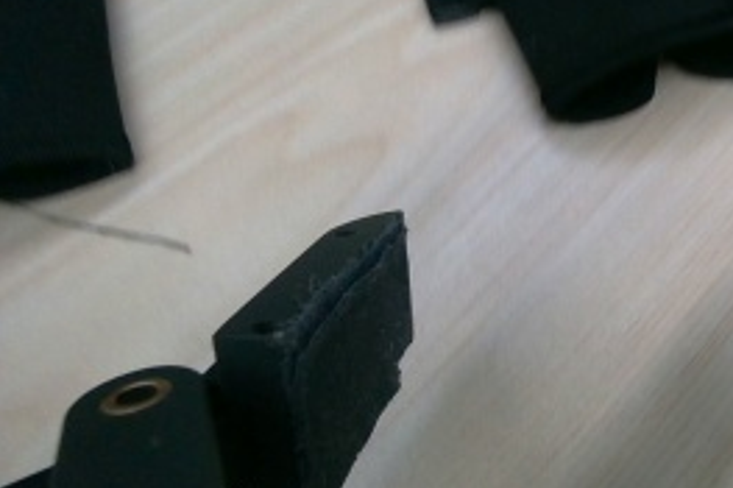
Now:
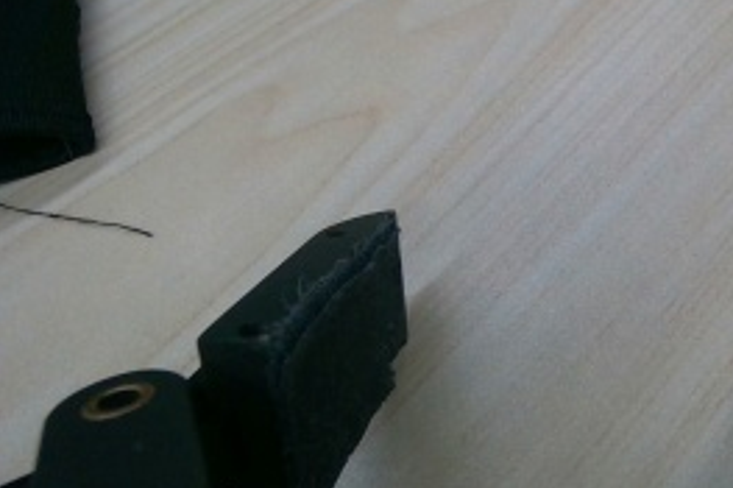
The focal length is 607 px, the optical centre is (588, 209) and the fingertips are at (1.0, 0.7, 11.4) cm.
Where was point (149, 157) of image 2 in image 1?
[183, 177]
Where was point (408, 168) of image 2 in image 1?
[415, 193]
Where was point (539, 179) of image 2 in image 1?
[527, 210]
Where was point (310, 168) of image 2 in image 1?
[329, 191]
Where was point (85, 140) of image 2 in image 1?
[123, 159]
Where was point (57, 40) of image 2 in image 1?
[95, 65]
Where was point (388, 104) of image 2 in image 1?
[396, 132]
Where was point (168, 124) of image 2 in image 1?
[198, 145]
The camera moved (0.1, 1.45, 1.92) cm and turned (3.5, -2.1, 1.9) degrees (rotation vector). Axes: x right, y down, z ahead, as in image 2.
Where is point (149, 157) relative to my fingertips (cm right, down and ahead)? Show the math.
Same point in image 1: (183, 177)
Lens distortion: small
Corrected for the turn = (183, 177) rotated by (-3.5, 2.1, -1.9) degrees = (214, 227)
Disparity in y = 227 − 157 = 70 px
Pixels from centre = 227 − 209 = 18 px
Depth = (focal length × move down − pixels from centre × move ahead) / disparity = (607 × 1.45 − 18 × 1.92) / 70 = (880.15 − 34.56) / 70 = 845.59 / 70 = 12.1 cm
Right of the camera ≈ -8.9 cm
Down from the camera ≈ -1.1 cm
From the fingertips = (right, down, depth) − fingertips = (-8.9, -1.1, 12.1) − (1.0, 0.7, 11.4) = (-9.9, -1.8, 0.7) cm
Between the fingers? no
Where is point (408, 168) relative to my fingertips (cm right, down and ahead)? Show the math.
Same point in image 1: (415, 193)
Lens distortion: small
Corrected for the turn = (415, 193) rotated by (-3.5, 2.1, -1.9) degrees = (439, 235)
Disparity in y = 235 − 168 = 67 px
Pixels from centre = 235 − 209 = 26 px
Depth = (focal length × move down − pixels from centre × move ahead) / disparity = (607 × 1.45 − 26 × 1.92) / 67 = (880.15 − 49.92) / 67 = 830.23 / 67 = 12.4 cm
Right of the camera = (x − centre x) × depth / focal length = (408 − 588) × 12.4 / 607 = -3.7 cm
Down from the camera = (y − centre y) × depth / focal length = (168 − 209) × 12.4 / 607 = -0.8 cm
From the fingertips = (right, down, depth) − fingertips = (-3.7, -0.8, 12.4) − (1.0, 0.7, 11.4) = (-4.7, -1.5, 1.0) cm
Between the fingers? maybe
